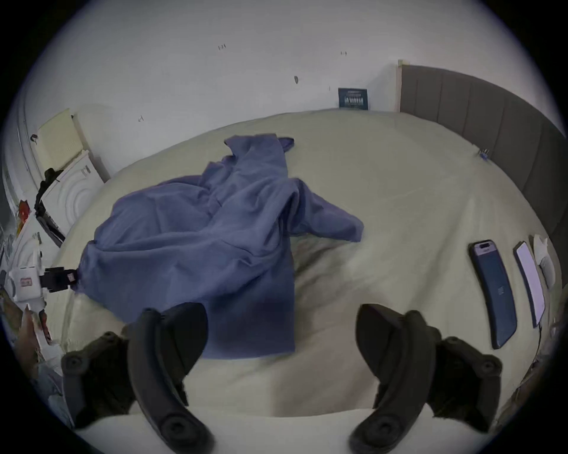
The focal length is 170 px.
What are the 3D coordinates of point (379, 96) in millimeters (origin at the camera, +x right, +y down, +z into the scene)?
(554, -758, 675)

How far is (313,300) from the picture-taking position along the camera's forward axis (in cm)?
13.8

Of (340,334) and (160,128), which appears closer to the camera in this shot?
(340,334)

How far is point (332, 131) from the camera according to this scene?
1.356 ft

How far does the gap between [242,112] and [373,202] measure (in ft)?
2.885

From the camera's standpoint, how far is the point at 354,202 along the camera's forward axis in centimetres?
20.8

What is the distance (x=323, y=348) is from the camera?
0.110 meters

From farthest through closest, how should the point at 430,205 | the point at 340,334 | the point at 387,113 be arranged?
1. the point at 387,113
2. the point at 430,205
3. the point at 340,334

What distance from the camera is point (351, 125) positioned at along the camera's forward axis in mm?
445

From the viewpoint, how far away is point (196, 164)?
39.8cm

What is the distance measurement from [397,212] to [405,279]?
0.300ft

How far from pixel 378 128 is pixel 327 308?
1.741 feet

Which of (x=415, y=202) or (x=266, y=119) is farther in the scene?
(x=266, y=119)

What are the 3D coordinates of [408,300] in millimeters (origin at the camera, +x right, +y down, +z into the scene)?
(115, 68, 118)

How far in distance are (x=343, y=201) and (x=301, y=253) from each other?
0.092 metres

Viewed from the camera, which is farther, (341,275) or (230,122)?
(230,122)

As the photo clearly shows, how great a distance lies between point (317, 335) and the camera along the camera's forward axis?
11.8cm

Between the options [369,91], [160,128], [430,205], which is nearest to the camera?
[430,205]

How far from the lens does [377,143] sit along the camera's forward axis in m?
0.326

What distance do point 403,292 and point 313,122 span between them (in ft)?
1.870

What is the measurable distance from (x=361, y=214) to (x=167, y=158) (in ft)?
2.445

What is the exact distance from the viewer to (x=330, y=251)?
0.169m

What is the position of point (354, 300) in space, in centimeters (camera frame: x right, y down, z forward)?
(6.2, 6.4, 13.1)
